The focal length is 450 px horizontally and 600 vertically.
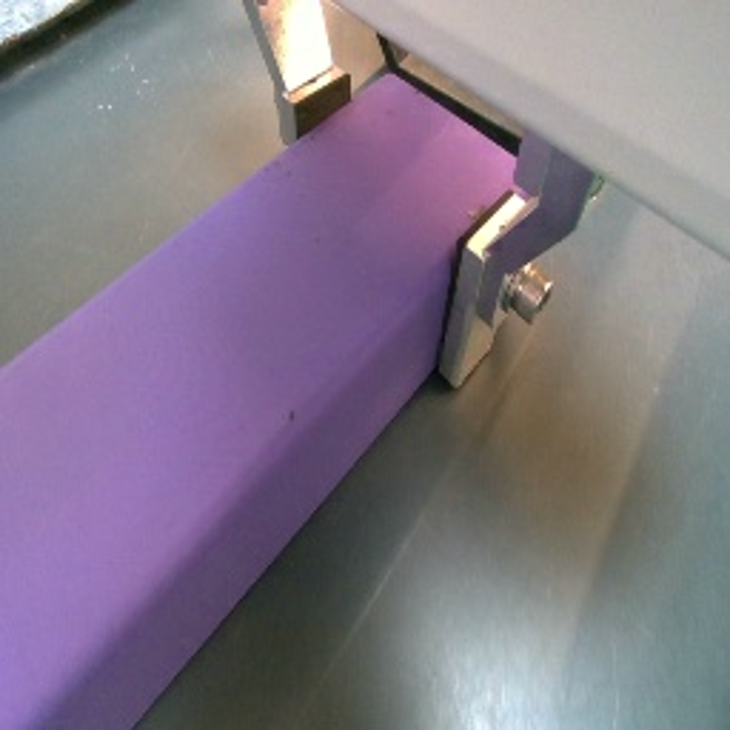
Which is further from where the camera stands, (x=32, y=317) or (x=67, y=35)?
(x=67, y=35)

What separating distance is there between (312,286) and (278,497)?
0.042 m

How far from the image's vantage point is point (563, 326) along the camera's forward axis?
0.146 metres

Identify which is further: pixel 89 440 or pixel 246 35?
pixel 246 35

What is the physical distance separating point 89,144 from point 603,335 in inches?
8.32

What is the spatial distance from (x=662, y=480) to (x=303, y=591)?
101mm

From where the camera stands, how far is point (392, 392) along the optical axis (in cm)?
13.2

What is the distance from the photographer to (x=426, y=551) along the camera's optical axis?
0.116 metres

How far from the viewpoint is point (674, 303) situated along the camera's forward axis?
0.149 m

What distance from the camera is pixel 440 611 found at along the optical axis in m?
0.110

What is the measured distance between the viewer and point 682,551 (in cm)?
11.5

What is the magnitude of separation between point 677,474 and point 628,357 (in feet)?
0.099

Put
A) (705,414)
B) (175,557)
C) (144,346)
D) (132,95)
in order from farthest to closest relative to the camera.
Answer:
(132,95)
(705,414)
(144,346)
(175,557)

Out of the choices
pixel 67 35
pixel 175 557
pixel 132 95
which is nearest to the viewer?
pixel 175 557

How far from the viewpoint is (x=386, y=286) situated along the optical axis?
0.119 meters

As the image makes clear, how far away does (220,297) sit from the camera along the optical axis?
11.7 centimetres

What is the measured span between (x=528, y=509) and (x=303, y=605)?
0.063 meters

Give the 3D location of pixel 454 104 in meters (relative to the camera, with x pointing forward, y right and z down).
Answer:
(0.190, 0.042, -0.084)

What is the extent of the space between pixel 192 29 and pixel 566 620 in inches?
10.06

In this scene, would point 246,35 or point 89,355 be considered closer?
point 89,355

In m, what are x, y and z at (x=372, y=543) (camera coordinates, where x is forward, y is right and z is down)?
(0.117, 0.004, 0.035)

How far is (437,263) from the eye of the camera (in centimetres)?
12.4

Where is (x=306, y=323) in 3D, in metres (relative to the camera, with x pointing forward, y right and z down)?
(0.114, -0.013, -0.008)
